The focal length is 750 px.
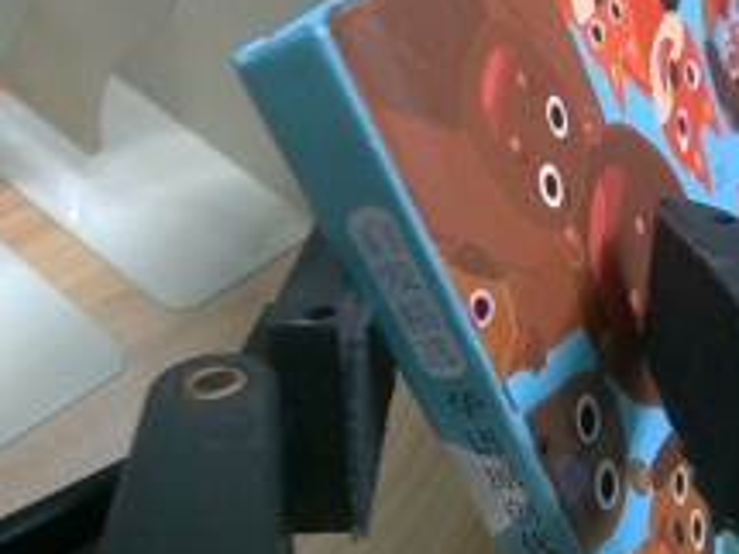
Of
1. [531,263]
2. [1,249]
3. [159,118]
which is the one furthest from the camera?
[159,118]

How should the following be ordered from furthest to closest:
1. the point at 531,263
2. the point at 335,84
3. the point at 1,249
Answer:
the point at 1,249
the point at 531,263
the point at 335,84

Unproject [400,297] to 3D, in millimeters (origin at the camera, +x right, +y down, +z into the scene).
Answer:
(4, 2, 80)

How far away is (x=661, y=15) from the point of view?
5.81 inches

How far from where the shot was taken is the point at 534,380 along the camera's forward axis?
96 millimetres

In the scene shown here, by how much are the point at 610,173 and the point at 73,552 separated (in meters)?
0.095

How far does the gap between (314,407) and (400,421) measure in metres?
0.196

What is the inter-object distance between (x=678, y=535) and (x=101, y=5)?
0.771 ft

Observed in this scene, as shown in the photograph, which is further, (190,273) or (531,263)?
(190,273)

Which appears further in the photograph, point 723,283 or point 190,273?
point 190,273

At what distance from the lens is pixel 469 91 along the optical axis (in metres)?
0.082

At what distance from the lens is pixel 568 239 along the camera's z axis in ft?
0.364

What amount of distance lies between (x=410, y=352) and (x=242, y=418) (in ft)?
0.073

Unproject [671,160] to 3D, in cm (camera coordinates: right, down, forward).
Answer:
(6.1, -2.3, 14.3)

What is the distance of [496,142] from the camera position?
0.085 m

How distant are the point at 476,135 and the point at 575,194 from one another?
34 millimetres

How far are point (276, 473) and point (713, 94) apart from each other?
0.147 meters

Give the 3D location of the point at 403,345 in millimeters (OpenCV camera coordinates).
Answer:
(4, 7, 83)

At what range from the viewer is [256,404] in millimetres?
70

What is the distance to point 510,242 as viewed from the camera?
3.40 inches

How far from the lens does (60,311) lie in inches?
10.31

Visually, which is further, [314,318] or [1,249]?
[1,249]

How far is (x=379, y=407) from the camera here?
88 mm
